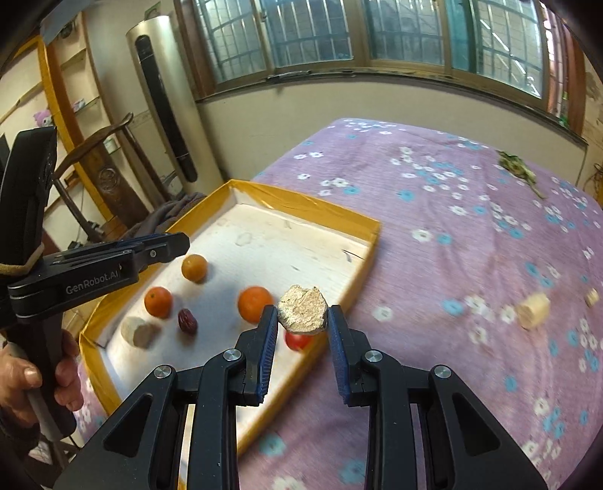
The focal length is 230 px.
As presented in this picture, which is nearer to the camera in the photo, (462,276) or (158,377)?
(158,377)

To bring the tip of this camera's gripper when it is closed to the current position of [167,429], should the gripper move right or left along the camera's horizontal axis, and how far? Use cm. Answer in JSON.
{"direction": "left", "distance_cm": 4.0}

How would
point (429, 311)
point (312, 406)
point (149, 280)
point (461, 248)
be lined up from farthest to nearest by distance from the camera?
point (149, 280) → point (461, 248) → point (429, 311) → point (312, 406)

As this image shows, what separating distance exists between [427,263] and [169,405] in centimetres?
25.5

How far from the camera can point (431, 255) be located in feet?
0.77

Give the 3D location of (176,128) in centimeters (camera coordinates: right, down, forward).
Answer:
(-89.9, -90.1, 135.5)

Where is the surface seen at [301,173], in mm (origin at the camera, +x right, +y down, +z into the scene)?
(4, -138, 398)

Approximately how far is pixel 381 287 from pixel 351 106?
1227 mm

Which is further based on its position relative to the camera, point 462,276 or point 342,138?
point 342,138

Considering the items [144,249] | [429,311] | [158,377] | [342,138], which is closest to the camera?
[158,377]

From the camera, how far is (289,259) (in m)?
0.26

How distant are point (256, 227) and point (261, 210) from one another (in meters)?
0.03

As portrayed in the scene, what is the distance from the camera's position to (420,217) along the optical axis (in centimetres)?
27.8

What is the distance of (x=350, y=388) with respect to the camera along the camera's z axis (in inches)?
2.63

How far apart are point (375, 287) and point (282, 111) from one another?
57.10 inches

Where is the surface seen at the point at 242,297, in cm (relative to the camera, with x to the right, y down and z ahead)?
(-5.2, 4.2, 20.2)

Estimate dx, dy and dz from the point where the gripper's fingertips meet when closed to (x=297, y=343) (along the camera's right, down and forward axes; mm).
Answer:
(-2, 37, 45)

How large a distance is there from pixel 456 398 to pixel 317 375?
138mm

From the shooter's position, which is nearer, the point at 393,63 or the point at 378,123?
the point at 378,123

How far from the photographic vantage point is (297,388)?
0.547ft

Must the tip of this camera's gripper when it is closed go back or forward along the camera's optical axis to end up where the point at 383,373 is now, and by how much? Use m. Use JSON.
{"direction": "back", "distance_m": 0.062}

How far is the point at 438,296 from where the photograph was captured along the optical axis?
19.9 cm

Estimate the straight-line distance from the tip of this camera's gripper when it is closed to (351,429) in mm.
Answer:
107

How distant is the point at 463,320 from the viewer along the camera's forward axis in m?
0.17

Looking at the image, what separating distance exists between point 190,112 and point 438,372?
6.440ft

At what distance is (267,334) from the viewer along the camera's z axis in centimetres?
9.4

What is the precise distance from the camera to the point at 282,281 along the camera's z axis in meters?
0.24
